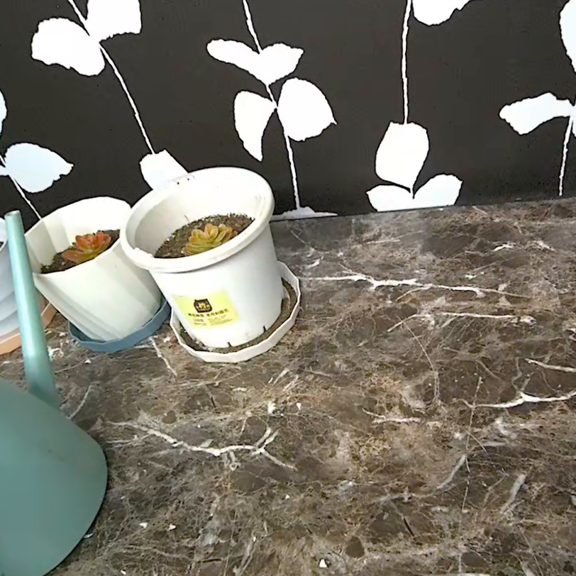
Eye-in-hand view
Question: For my lab report, what is the width of the round white pot at (x=223, y=286)? A rough figure will do.
Answer: About 5 inches.

Question: Can you tell how far the round white pot at (x=223, y=286) is from the camera? A rough figure will do.
Answer: 20 inches or so.

Question: Please, the length of the round white pot at (x=223, y=286)? A rough figure will do.
Answer: 8 inches end to end.

